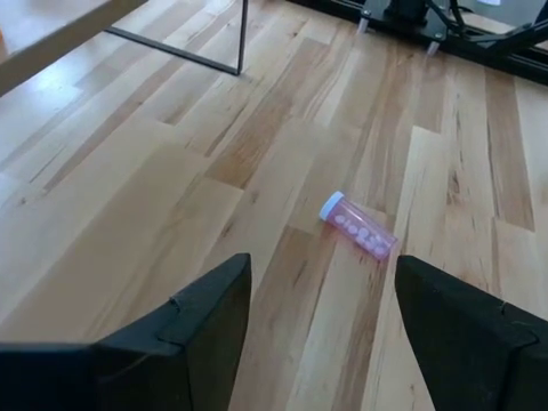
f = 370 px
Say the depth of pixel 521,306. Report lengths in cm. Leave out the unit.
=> 28.0
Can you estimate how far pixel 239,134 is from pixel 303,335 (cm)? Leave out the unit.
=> 20.2
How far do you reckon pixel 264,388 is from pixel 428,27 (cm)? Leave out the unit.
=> 51.2
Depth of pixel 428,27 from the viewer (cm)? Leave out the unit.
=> 50.8
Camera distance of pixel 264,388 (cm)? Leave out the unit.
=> 22.6
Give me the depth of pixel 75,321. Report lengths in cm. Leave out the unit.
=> 23.8
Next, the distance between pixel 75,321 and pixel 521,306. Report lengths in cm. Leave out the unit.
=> 32.4
